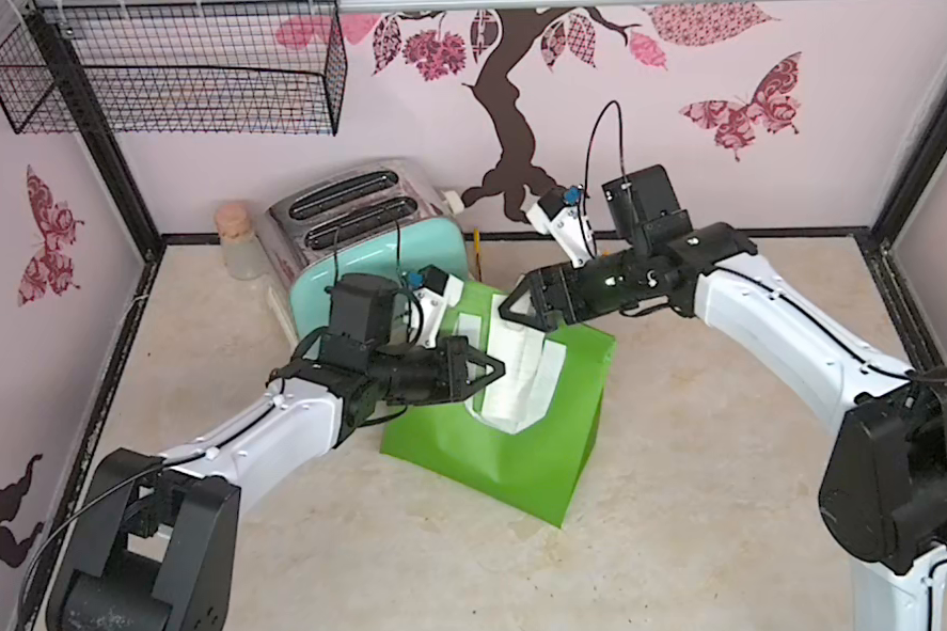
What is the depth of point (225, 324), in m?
1.132
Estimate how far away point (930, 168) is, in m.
1.146
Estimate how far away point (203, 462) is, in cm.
51.5
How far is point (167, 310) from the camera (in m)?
1.142
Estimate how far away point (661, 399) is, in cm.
104.8
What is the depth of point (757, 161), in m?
1.192
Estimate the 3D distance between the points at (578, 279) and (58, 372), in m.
0.696
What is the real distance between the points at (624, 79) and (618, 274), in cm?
41.0
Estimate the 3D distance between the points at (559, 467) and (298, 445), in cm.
34.9
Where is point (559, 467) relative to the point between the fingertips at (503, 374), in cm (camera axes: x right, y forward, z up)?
6.3, -0.9, -10.4
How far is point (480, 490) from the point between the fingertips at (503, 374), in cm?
14.2
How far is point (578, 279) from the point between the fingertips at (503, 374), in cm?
14.7
